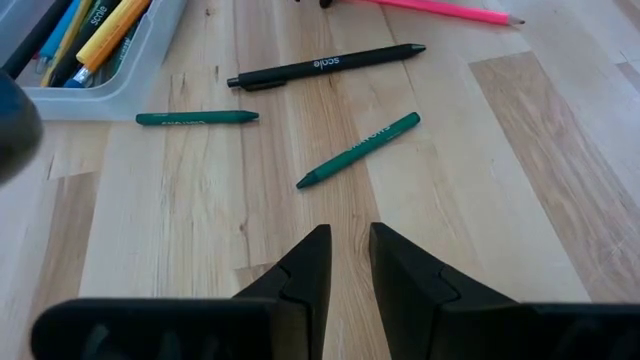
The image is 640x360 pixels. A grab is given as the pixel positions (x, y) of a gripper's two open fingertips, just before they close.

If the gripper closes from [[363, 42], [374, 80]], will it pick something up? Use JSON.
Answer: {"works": true}

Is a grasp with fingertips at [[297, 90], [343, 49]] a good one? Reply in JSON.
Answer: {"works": false, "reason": "slips"}

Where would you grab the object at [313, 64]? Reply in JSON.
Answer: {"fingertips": [[323, 54], [330, 84]]}

